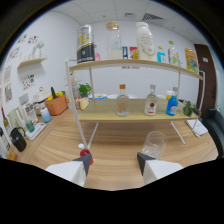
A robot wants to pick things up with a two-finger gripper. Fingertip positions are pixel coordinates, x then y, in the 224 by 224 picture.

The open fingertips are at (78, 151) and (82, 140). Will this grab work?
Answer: No

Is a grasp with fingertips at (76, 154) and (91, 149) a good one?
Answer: Yes

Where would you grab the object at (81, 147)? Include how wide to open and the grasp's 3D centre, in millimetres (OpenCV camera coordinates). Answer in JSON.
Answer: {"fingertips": [[76, 152], [90, 149]], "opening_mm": 53, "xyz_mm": [-95, 130, 262]}

